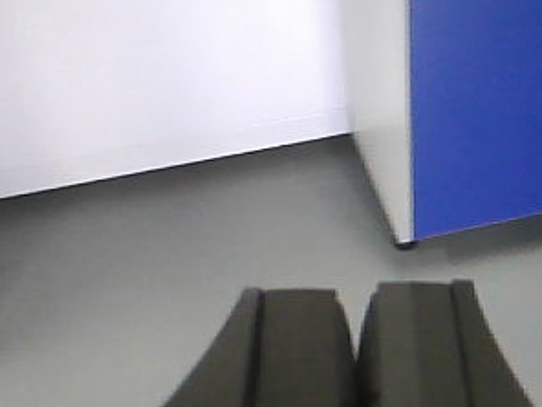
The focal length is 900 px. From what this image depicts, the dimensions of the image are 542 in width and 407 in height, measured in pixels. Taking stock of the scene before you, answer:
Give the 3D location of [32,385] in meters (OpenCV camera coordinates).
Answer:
(-0.312, 0.237, 1.266)

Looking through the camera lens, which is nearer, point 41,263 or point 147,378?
point 147,378

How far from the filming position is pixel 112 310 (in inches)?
52.95

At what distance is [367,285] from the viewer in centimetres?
132.2

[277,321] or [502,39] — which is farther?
[502,39]

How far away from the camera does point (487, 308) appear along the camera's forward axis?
1.262 metres

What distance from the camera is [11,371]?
4.233 feet

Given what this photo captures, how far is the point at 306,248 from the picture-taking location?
139.3 cm

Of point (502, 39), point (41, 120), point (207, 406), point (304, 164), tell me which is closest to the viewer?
point (207, 406)

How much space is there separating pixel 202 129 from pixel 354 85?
26.4cm

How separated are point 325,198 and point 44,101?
0.459 meters

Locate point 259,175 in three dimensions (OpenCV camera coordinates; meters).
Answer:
(-0.020, -0.048, 1.537)

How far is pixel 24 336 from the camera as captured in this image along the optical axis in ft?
4.377

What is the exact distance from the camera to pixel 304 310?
0.372ft

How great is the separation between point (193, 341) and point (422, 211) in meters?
0.361

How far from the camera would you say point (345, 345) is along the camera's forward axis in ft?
0.352

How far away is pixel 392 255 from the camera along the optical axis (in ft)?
4.453

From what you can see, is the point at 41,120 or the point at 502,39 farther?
the point at 41,120

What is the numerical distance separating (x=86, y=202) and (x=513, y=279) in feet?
2.297

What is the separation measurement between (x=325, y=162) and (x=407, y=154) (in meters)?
0.379

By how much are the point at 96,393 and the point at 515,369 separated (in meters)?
0.546

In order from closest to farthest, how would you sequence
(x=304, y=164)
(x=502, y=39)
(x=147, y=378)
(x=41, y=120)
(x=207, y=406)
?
(x=207, y=406) → (x=502, y=39) → (x=147, y=378) → (x=41, y=120) → (x=304, y=164)

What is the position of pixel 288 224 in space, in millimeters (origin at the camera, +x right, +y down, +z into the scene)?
(28, 33, 1437)
